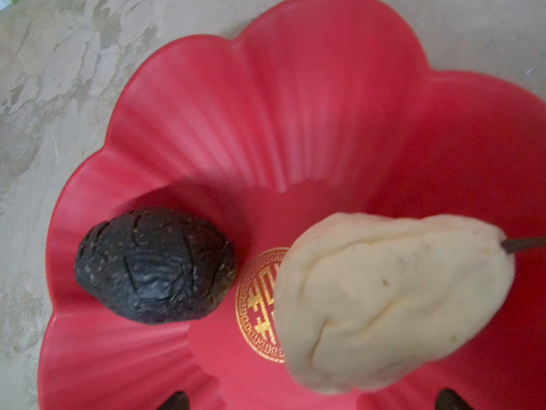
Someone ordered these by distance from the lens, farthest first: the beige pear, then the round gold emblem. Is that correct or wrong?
wrong
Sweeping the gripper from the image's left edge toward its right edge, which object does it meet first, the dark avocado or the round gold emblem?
the dark avocado
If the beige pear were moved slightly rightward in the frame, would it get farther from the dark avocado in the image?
yes
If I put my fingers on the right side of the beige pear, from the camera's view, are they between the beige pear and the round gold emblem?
no
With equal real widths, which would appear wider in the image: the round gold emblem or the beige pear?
the beige pear
